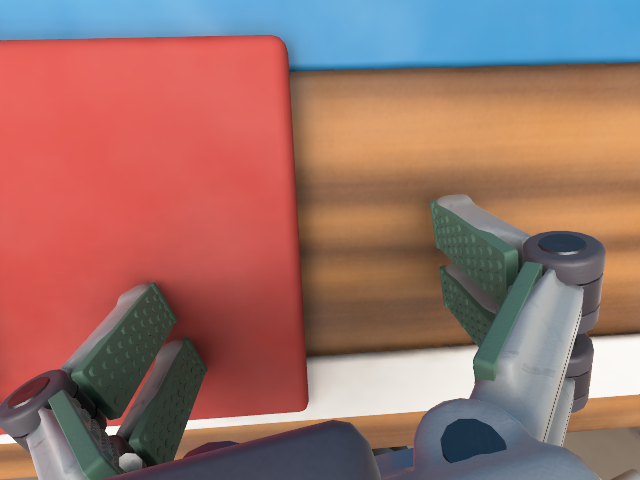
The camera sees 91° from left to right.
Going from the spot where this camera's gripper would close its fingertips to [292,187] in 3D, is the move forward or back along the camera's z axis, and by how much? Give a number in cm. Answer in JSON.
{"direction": "back", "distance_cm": 1.7}

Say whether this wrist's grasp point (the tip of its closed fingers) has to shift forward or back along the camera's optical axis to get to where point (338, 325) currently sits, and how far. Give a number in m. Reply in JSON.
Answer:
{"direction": "forward", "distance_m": 0.025}

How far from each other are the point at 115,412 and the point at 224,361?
57 millimetres

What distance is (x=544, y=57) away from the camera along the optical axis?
11.0 cm

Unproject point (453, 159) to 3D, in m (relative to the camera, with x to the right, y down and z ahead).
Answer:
(0.054, -0.033, 0.129)

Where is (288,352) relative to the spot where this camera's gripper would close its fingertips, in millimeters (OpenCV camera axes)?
(-9, 30, 12)

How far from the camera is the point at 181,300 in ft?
0.431

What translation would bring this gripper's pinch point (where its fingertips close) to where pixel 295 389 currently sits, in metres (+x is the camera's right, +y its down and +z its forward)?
(-0.007, 0.052, 0.022)

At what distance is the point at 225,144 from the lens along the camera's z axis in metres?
0.107

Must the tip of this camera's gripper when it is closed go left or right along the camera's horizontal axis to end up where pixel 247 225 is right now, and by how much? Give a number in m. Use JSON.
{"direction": "left", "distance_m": 0.022}

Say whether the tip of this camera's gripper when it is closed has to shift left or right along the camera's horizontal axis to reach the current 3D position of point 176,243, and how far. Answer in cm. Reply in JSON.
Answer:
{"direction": "left", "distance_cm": 5.0}

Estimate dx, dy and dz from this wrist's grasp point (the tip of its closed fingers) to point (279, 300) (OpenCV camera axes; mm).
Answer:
(-12, 3, 0)

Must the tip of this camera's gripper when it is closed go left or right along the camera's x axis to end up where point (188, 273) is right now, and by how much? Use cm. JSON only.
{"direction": "left", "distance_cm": 4.7}

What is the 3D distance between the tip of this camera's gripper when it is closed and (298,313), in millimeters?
12

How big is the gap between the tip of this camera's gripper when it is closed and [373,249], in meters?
0.036

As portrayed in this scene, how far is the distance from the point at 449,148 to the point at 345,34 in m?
0.058

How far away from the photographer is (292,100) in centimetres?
11.6

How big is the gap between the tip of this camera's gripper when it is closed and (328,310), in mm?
26

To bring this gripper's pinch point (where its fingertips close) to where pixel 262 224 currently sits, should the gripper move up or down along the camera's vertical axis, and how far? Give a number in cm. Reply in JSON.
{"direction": "up", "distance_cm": 2.8}

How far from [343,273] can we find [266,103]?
0.263ft
